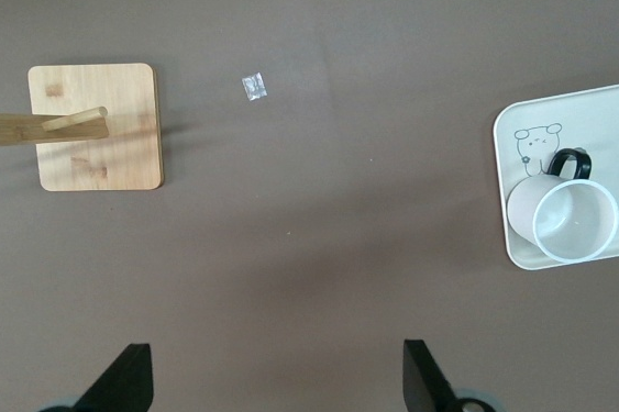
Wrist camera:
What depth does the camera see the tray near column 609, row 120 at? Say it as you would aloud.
fifty-three centimetres

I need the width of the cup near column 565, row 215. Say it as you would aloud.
nine centimetres

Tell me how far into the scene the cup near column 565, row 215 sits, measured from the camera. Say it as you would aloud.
fifty-five centimetres

